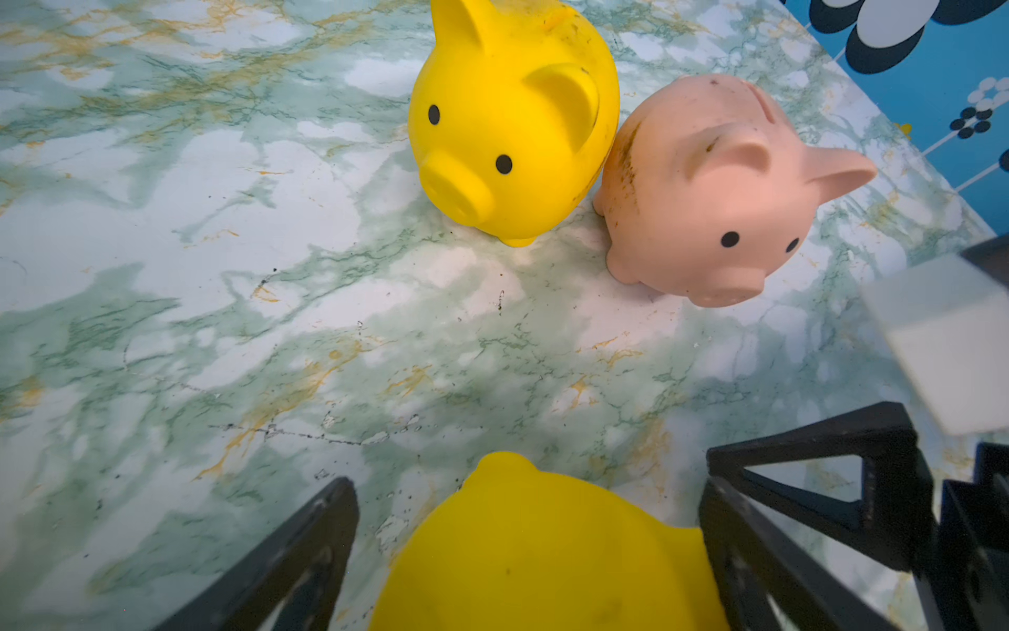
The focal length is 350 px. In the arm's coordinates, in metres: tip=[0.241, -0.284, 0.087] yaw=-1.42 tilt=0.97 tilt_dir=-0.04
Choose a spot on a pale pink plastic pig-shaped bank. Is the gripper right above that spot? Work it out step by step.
Pale pink plastic pig-shaped bank: at (716, 185)
Going straight down, the gripper lands at: (477, 495)
Offset right in the image ≈ 0.083 m
Offset up in the image ≈ 0.112 m
Image right, in the arm's axes = (cos(yaw), sin(yaw)) = (cos(-1.42), sin(-1.42)) = (0.150, -0.989)
Image up, in the arm's axes = (-sin(yaw), cos(yaw)) = (0.989, 0.150)
Move = offset right · image right + offset up · image up = 0.083 · (0.150, -0.989) + 0.112 · (0.989, 0.150) = (0.123, -0.065) m
Target = tip + move = (0.241, -0.284) + (0.123, -0.065) = (0.364, -0.349) m
Length of the move = √(0.123² + (-0.065)²) = 0.139 m
Lined up (within 0.02 m)? 0.139 ≥ 0.02, so no
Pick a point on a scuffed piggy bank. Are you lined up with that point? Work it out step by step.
Scuffed piggy bank: at (513, 119)
Going straight down, the gripper lands at: (477, 495)
Offset right in the image ≈ -0.006 m, ignoring height (the point only appears right of the landing spot because of the viewpoint)
Offset up in the image ≈ 0.125 m
Image right, in the arm's axes = (cos(yaw), sin(yaw)) = (cos(-1.42), sin(-1.42)) = (0.150, -0.989)
Image up, in the arm's axes = (-sin(yaw), cos(yaw)) = (0.989, 0.150)
Move = offset right · image right + offset up · image up = -0.006 · (0.150, -0.989) + 0.125 · (0.989, 0.150) = (0.123, 0.025) m
Target = tip + move = (0.241, -0.284) + (0.123, 0.025) = (0.364, -0.259) m
Length of the move = √(0.123² + 0.025²) = 0.126 m
Lined up (within 0.02 m)? 0.126 ≥ 0.02, so no
